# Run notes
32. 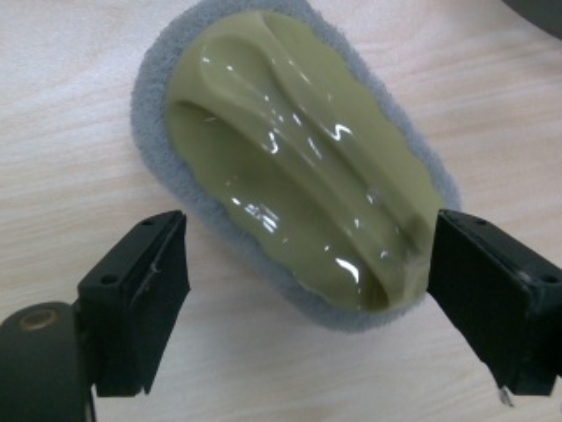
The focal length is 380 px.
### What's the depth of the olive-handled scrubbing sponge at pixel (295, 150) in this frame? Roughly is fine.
9 cm

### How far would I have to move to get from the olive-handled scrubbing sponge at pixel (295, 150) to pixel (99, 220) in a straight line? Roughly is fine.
9 cm

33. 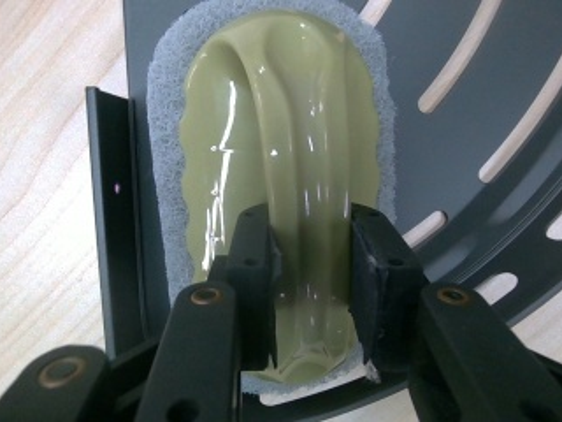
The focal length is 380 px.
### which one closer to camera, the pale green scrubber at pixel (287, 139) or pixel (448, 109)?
the pale green scrubber at pixel (287, 139)

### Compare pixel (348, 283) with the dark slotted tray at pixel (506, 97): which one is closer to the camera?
pixel (348, 283)

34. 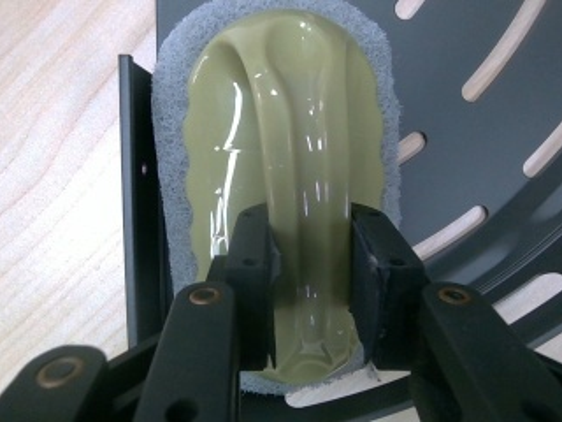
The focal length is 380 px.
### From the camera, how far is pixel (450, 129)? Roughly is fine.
15 cm

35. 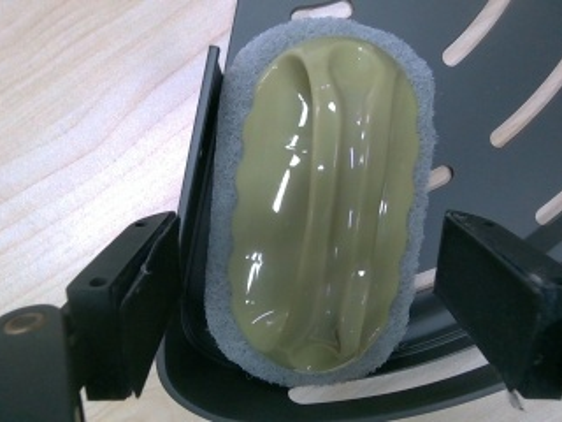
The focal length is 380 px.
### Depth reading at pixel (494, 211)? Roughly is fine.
17 cm

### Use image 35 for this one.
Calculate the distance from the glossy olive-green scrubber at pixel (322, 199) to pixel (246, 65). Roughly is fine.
6 cm

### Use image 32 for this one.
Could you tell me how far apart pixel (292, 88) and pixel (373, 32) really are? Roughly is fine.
8 cm

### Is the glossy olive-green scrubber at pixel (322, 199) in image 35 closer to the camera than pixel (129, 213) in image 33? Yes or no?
yes

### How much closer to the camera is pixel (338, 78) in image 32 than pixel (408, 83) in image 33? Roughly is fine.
6 cm

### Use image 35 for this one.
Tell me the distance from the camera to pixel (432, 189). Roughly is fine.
17 cm

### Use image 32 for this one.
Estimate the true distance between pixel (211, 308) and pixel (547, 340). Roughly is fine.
12 cm

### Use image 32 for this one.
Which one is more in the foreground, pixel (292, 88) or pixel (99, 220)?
pixel (292, 88)

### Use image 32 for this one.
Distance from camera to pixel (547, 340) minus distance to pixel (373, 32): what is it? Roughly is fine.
-8 cm

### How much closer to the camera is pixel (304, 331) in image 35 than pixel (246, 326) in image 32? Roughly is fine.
4 cm

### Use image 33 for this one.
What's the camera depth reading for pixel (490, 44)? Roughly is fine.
15 cm

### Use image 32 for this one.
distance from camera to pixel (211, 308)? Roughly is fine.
16 cm

